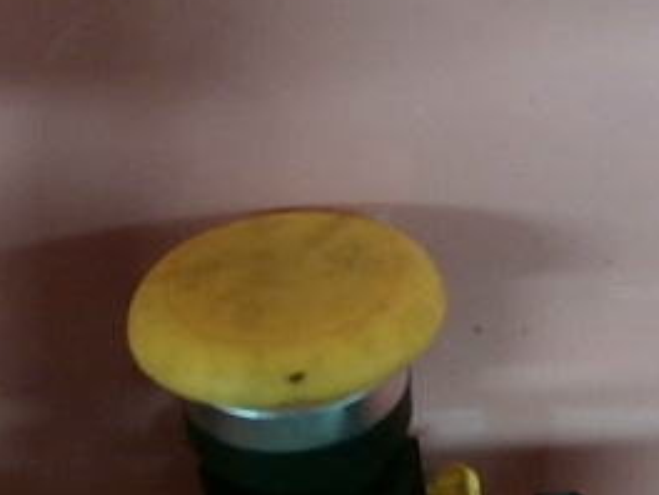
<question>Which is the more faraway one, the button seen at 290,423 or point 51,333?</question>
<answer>point 51,333</answer>
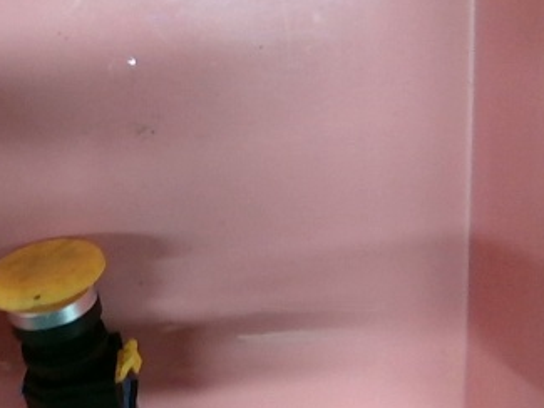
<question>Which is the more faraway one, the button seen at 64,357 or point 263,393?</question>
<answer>point 263,393</answer>
